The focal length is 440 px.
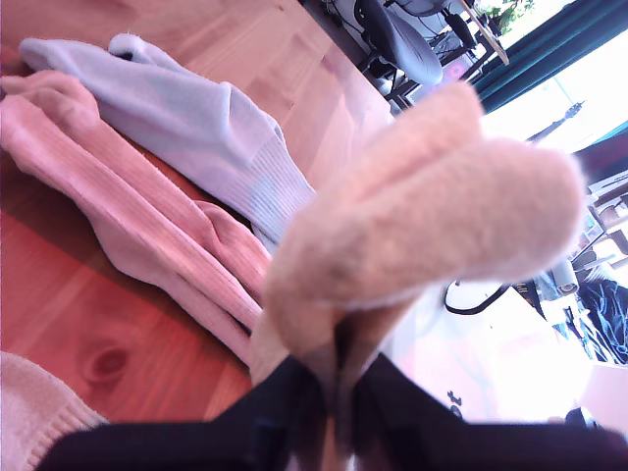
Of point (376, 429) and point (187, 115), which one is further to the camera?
point (187, 115)

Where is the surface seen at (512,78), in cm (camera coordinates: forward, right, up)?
(340.1, 146.2, 124.2)

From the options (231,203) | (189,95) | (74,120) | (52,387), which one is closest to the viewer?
(52,387)

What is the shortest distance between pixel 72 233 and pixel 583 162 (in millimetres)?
504

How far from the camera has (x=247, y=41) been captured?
46.7 centimetres

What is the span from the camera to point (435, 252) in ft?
0.246

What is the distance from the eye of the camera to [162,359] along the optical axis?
22.6 cm

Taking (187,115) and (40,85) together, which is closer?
(40,85)

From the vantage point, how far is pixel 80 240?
0.747 ft

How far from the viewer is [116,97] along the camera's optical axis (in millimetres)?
252

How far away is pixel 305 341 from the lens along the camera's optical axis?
87 millimetres

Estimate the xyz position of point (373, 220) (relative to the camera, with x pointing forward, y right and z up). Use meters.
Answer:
(0.076, 0.009, 0.004)

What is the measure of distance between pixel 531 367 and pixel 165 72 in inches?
19.60

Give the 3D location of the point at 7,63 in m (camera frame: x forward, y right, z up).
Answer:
(0.249, -0.177, 0.100)

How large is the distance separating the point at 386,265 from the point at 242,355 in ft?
0.629

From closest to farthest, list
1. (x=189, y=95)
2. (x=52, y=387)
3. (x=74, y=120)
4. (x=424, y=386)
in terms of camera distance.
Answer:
(x=52, y=387) → (x=74, y=120) → (x=189, y=95) → (x=424, y=386)

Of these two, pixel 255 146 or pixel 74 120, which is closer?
pixel 74 120

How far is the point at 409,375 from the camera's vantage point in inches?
13.83

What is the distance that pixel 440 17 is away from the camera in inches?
100.29

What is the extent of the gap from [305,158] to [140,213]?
0.231m

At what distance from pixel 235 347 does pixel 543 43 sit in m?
3.746

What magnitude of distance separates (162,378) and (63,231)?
0.089 meters

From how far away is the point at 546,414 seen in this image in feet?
1.599
